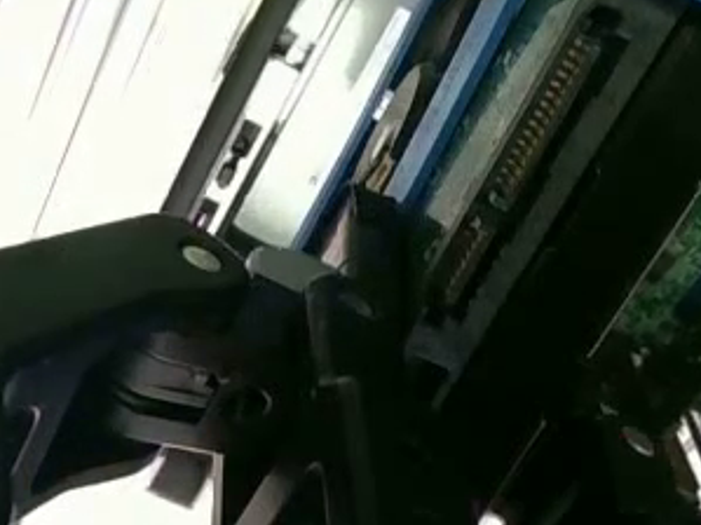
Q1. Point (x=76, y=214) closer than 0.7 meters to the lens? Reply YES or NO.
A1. YES

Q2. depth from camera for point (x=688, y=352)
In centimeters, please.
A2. 48.8 centimeters from the camera.

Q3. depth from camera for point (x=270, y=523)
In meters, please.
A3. Looks like 0.095 meters.

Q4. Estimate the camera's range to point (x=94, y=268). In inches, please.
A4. Roughly 3.9 inches.

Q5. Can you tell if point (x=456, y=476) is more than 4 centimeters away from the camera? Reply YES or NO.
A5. YES

